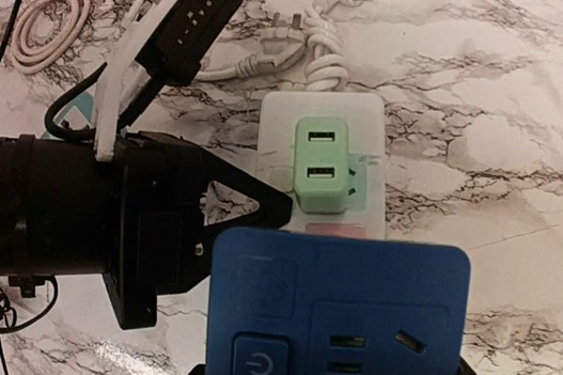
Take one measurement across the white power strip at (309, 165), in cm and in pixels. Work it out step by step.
Physical span ~ 7.6 cm
Edge pixels: (256, 165), (384, 165)
Apparent span = 384 - 256 = 128 px
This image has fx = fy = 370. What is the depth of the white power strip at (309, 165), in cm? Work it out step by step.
Distance from the camera = focal length * physical span / apparent span = 370 * 7.6 / 128 = 22.0 cm
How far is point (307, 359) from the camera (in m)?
0.074
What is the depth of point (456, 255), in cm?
7.8
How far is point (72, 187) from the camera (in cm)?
11.3
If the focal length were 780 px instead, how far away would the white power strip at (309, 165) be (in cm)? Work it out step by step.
Distance from the camera = focal length * physical span / apparent span = 780 * 7.6 / 128 = 46.3 cm
